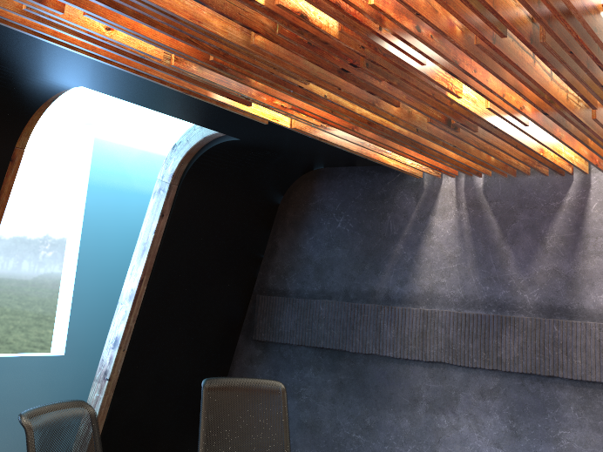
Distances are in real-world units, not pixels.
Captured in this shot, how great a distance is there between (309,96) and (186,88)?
29.2 inches

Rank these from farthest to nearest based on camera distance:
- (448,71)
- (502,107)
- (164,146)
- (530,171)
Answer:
(164,146) > (530,171) > (502,107) > (448,71)

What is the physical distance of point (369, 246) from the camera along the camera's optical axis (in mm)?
7504

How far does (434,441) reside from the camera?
6960mm

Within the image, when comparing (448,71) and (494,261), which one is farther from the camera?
(494,261)

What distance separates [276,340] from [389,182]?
1.97 m

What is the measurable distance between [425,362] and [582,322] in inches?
56.0

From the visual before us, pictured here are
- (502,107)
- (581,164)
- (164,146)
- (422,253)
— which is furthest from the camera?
(164,146)

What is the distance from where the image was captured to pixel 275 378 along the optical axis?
312 inches

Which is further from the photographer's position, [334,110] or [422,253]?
[422,253]

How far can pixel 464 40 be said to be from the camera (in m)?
3.40

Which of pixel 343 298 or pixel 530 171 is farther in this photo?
pixel 343 298

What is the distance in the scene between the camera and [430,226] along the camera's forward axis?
23.5 ft

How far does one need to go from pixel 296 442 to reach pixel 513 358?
2321 mm

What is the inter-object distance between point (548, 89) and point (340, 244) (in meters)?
3.91

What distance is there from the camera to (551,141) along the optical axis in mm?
5457

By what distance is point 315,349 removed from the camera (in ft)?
25.3

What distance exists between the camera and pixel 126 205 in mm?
7965

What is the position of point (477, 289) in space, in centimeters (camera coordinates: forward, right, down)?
(688, 153, 54)

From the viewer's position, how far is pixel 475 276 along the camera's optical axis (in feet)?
22.6

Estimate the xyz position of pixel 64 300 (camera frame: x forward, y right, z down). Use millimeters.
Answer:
(7483, -2274, 701)

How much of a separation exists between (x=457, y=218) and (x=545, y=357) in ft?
4.52

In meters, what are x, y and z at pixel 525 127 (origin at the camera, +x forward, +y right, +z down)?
(4.97, 1.45, -0.64)
